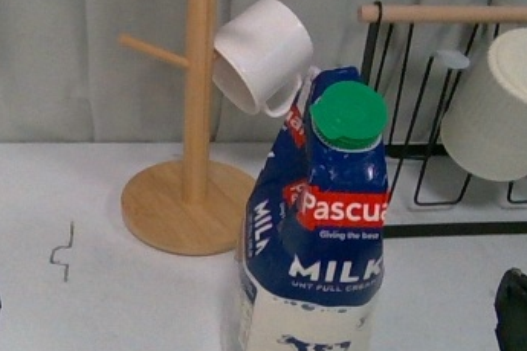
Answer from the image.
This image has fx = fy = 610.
Is the cup at (263, 48) on the gripper's right or left side?
A: left
B: right
-> B: right
What is the remaining forward travel for the fingers to reach the cup at (263, 48)?
A: 354 mm
B: 519 mm
C: 1114 mm
D: 760 mm
-> A: 354 mm
